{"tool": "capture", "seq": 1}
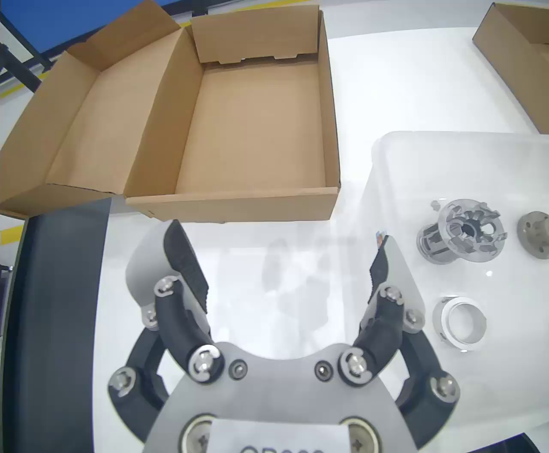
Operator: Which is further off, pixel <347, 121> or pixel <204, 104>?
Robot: Pixel <204, 104> sits farther back.
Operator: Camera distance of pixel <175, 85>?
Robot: 11.4in, roughly.
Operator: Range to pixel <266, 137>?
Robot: Its depth is about 11.5in.
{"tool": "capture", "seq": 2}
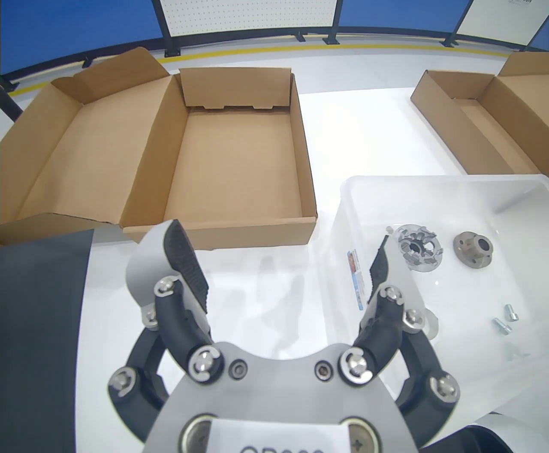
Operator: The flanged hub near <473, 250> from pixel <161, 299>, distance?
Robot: Somewhere around 14.6in.
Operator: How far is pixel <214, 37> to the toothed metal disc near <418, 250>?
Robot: The distance is about 75.3in.
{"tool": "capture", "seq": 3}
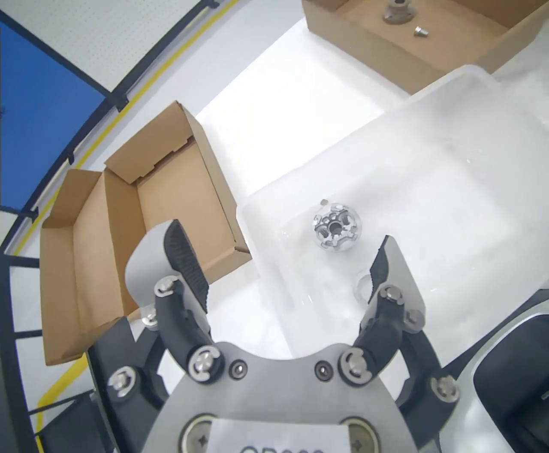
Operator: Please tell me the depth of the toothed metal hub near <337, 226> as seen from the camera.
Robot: Close to 9.2in.
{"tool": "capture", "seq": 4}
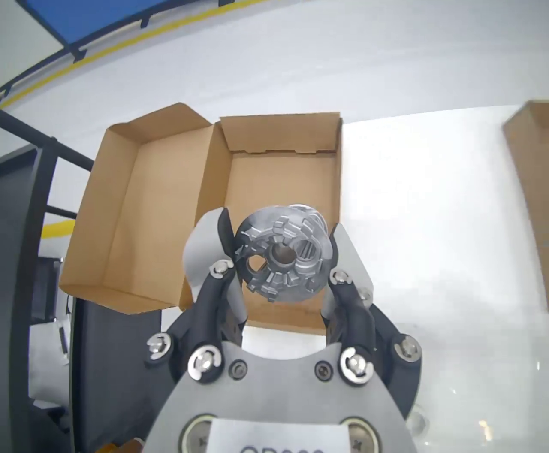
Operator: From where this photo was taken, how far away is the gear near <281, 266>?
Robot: Depth: 4.6in.
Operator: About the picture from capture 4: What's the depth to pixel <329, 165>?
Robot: Looks like 14.3in.
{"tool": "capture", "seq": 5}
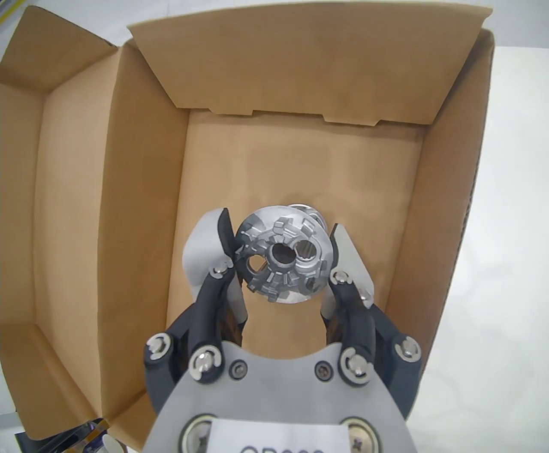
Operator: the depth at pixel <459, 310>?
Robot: Roughly 5.6in.
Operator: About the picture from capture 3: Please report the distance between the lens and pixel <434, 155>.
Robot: 10.1in or so.
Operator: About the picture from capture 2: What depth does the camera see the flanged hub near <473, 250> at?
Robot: Depth: 10.4in.
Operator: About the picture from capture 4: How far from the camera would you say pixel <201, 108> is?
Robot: I'd estimate 44.9in.
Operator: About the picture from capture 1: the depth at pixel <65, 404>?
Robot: Somewhere near 8.6in.
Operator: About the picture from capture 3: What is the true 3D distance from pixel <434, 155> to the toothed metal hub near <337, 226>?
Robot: It comes to 6.6in.
